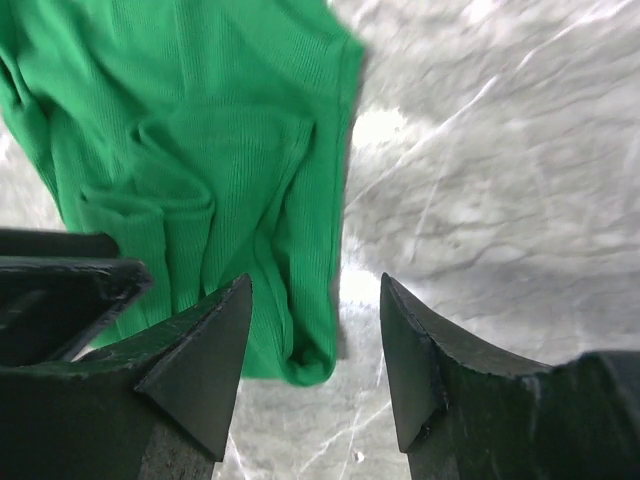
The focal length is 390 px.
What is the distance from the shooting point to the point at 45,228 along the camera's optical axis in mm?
294

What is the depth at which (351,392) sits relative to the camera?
21.7 cm

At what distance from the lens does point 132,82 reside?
0.22m

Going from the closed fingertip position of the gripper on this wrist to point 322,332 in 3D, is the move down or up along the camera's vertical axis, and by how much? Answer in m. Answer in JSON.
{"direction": "down", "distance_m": 0.031}

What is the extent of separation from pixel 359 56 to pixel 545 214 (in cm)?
10.7

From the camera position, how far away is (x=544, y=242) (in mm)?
168

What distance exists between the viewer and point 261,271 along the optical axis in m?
0.20

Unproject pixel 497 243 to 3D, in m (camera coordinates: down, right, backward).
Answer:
(0.003, 0.076, -0.176)

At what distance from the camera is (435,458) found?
7.4cm

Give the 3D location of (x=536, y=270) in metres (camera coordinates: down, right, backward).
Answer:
(0.014, 0.092, -0.171)

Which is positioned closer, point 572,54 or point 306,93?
point 572,54

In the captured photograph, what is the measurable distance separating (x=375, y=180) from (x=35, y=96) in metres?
0.21

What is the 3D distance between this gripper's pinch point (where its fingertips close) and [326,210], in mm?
59

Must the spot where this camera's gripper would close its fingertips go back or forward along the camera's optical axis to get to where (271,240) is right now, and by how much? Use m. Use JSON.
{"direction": "forward", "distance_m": 0.057}

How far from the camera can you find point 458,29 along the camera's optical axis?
6.57 inches

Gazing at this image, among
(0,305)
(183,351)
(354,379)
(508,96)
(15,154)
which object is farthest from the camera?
(15,154)

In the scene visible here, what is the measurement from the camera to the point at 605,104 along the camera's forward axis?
15.2cm

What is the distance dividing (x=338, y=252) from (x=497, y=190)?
0.268ft

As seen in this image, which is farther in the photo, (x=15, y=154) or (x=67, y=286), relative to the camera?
(x=15, y=154)

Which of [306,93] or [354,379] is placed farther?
[354,379]

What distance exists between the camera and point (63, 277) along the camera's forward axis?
13.1 cm

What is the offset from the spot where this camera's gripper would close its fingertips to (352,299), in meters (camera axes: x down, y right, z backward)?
(0.014, 0.018, -0.058)

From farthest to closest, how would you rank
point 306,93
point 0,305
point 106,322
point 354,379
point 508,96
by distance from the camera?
point 354,379, point 306,93, point 508,96, point 106,322, point 0,305

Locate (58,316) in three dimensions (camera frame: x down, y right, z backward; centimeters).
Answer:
(2.7, -9.2, -13.2)

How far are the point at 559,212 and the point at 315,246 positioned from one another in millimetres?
111

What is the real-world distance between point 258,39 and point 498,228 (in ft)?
0.47

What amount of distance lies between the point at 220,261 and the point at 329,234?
0.06 meters
